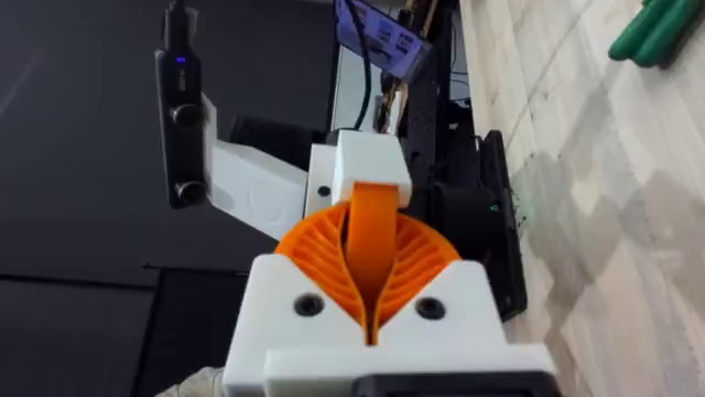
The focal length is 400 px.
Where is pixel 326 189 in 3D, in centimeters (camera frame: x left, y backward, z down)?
(2.0, -26.2, -0.2)

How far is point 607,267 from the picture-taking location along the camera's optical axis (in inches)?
10.28

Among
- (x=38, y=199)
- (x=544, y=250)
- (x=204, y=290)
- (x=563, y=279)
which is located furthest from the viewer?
(x=38, y=199)

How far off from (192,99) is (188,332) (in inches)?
66.59

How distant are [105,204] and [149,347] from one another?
937 millimetres

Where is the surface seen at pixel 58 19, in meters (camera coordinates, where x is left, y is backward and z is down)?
(1.990, -2.683, -1.156)

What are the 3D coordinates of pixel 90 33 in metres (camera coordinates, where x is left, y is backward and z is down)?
(1.763, -2.660, -1.051)

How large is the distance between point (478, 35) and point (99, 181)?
2340mm

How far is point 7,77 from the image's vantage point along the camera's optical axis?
2462 millimetres

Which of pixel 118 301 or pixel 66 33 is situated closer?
pixel 118 301

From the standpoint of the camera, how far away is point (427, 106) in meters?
0.783

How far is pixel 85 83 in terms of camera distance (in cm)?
249.9

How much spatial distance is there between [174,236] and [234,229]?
31.2cm

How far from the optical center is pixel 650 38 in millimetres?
218

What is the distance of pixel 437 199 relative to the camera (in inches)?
15.81

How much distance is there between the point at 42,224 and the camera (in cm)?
212.9

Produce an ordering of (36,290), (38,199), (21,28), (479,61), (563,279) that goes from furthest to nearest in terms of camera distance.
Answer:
1. (21,28)
2. (38,199)
3. (36,290)
4. (479,61)
5. (563,279)

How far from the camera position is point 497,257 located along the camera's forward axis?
1.316ft

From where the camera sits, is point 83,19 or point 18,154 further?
point 83,19

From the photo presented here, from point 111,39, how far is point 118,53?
5.35 inches

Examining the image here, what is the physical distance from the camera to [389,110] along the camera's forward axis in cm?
195.6

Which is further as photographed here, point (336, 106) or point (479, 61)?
point (336, 106)

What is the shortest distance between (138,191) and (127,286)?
0.526 meters
